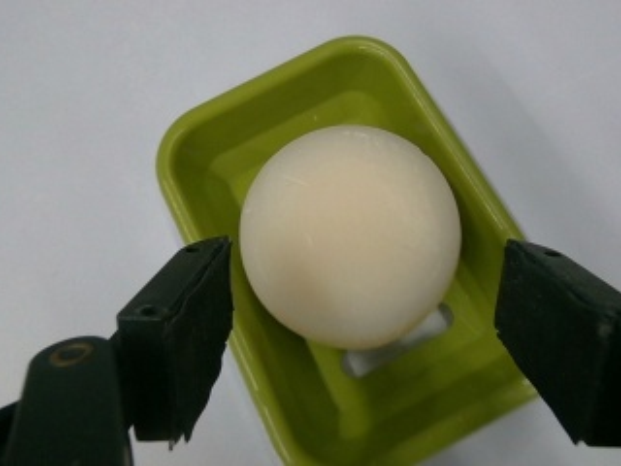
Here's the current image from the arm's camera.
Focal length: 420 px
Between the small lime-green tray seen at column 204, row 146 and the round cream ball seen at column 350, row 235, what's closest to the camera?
the round cream ball
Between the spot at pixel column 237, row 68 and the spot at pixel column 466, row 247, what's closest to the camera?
the spot at pixel column 466, row 247
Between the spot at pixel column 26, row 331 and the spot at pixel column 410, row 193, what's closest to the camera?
the spot at pixel column 410, row 193
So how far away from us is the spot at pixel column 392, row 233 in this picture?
0.12 meters
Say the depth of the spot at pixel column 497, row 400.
0.12 meters
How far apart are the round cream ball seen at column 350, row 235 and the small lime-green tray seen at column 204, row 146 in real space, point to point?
0.07 meters
